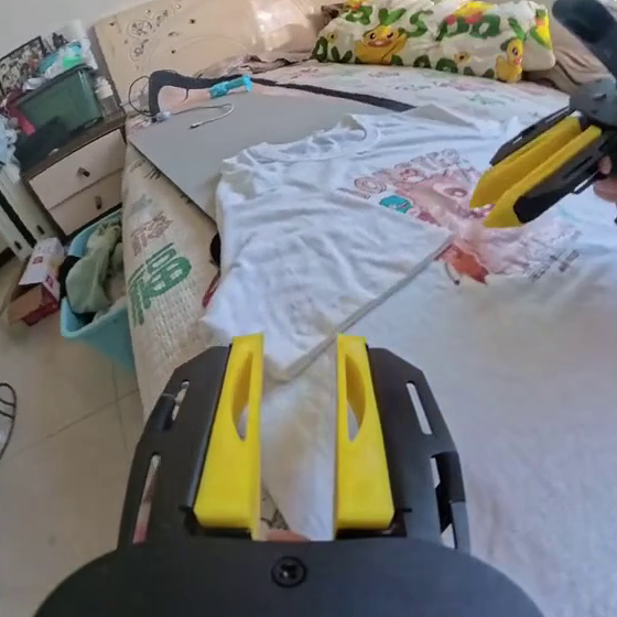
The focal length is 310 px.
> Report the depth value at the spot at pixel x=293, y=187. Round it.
43 cm
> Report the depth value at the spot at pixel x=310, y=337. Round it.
25 cm
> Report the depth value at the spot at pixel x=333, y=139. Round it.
55 cm
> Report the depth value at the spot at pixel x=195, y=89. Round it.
127 cm
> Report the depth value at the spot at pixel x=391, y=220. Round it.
35 cm
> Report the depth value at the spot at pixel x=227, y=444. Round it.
7 cm
